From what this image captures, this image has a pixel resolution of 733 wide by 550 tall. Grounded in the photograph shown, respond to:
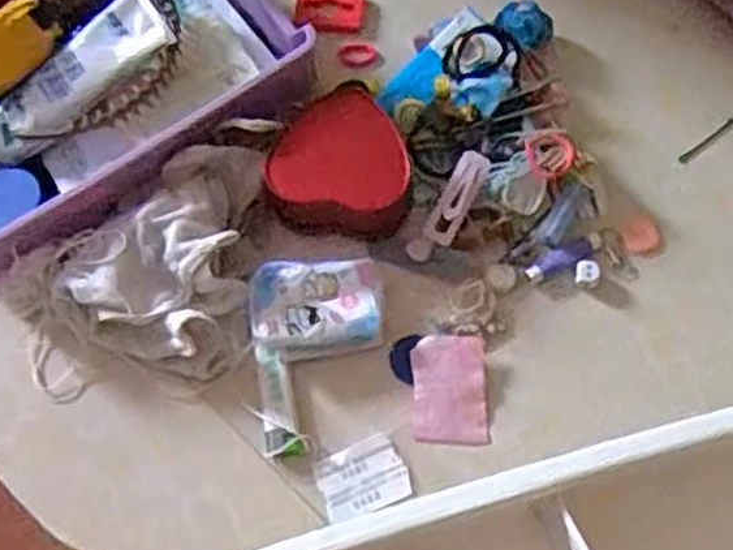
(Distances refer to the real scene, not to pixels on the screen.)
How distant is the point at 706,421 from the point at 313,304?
0.312 metres

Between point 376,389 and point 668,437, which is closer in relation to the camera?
point 668,437

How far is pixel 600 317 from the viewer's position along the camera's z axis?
56.4 cm

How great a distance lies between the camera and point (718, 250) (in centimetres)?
58.3

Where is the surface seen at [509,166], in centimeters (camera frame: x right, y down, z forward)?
(9.3, -7.1, 58.0)

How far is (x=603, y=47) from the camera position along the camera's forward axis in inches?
25.16

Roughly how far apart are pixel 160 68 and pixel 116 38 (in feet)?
0.114

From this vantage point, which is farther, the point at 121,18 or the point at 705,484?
the point at 121,18

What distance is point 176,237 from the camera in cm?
54.5

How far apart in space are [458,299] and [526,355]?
55 mm

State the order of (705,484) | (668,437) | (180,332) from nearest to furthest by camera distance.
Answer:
(668,437)
(705,484)
(180,332)

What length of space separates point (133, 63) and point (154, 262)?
0.424 feet

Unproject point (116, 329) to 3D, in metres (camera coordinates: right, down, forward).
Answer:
(-0.153, 0.033, 0.544)

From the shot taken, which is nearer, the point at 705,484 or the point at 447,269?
the point at 705,484

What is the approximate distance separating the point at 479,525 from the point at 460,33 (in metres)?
0.401

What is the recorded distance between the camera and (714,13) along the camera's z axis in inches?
25.22

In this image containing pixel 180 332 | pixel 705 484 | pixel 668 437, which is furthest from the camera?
pixel 180 332

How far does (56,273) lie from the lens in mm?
544

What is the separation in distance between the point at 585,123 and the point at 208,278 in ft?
0.906

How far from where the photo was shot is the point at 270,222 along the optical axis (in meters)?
0.565

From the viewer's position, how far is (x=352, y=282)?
0.557 metres

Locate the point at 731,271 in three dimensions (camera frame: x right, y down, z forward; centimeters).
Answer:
(23.6, -0.2, 57.9)

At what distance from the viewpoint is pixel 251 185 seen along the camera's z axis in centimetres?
55.9
